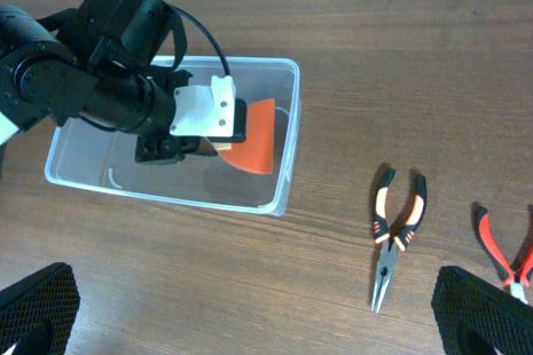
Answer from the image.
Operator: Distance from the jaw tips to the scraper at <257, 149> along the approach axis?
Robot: That'd be 349 mm.
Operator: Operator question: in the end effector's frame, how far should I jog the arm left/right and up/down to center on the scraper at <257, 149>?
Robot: Go 1 mm right and 123 mm down.
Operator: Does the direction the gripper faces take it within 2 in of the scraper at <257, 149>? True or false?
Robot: False.
